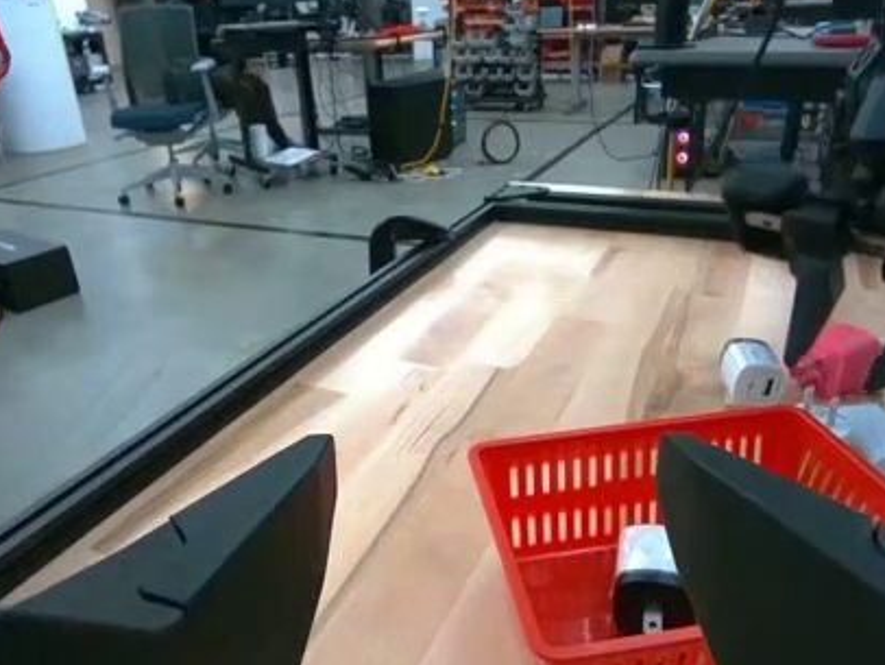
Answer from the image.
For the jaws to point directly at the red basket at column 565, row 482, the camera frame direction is down.
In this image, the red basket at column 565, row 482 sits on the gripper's right.
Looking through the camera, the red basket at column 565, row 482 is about 31 centimetres away.
